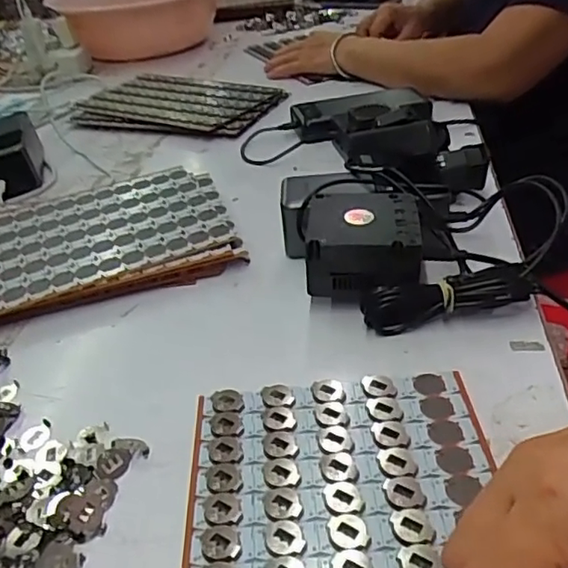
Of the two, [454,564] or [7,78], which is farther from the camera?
[7,78]

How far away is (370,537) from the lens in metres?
0.275

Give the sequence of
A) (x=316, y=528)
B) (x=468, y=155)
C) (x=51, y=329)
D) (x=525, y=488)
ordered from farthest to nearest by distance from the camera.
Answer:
(x=468, y=155) → (x=51, y=329) → (x=316, y=528) → (x=525, y=488)

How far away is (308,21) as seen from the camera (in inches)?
47.34

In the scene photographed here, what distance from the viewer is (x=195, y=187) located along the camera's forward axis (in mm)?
560

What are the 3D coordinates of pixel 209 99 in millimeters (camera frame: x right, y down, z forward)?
(-100, -249, 799)

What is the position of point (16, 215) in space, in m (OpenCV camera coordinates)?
(-0.248, -0.063, 0.547)

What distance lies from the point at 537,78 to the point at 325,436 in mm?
557

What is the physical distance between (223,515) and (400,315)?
6.80 inches

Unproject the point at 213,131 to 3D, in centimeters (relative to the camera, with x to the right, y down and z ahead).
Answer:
(-8.6, -18.5, 71.6)

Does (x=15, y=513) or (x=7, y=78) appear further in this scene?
(x=7, y=78)

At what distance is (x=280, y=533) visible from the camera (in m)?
0.279

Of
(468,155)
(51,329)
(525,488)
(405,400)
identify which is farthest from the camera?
(468,155)

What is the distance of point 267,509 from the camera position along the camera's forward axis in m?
0.291

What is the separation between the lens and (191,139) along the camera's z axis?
71.4 centimetres

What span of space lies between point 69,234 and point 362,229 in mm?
262

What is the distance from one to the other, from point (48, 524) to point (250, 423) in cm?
11.5

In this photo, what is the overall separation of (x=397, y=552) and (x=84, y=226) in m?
0.377

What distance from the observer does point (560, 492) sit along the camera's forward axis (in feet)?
0.675

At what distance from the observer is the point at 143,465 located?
32.6cm

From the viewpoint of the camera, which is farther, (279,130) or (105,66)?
(105,66)

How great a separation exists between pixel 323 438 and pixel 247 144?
0.440 meters

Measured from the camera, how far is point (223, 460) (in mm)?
316
